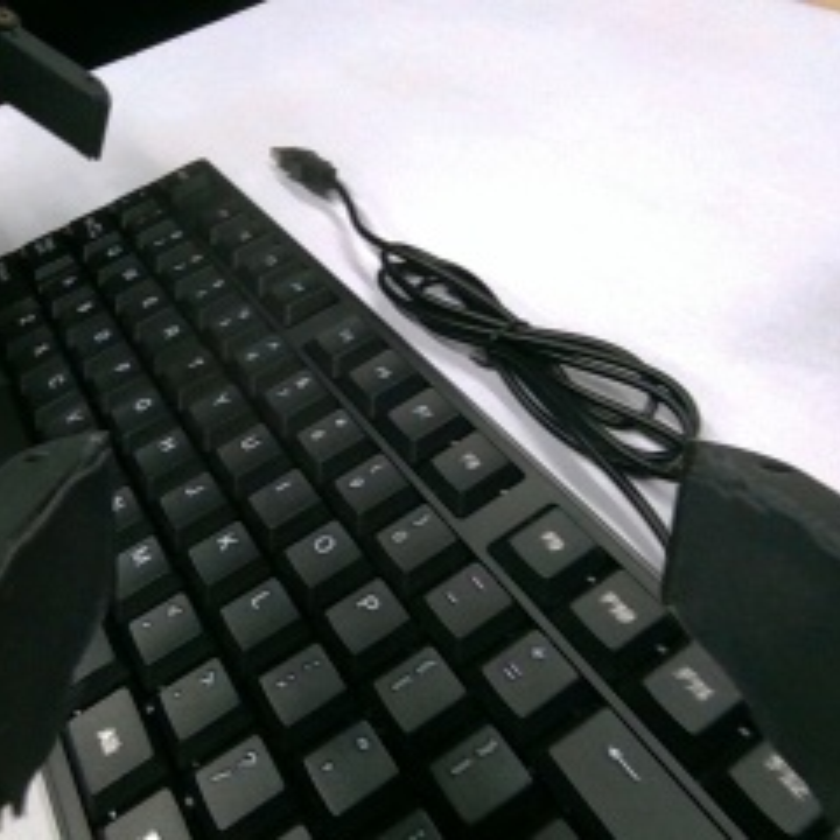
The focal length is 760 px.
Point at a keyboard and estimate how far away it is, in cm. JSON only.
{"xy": [393, 659], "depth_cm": 15.6}
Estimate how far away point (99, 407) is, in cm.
22.7
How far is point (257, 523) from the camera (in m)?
0.185
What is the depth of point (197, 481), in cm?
19.4
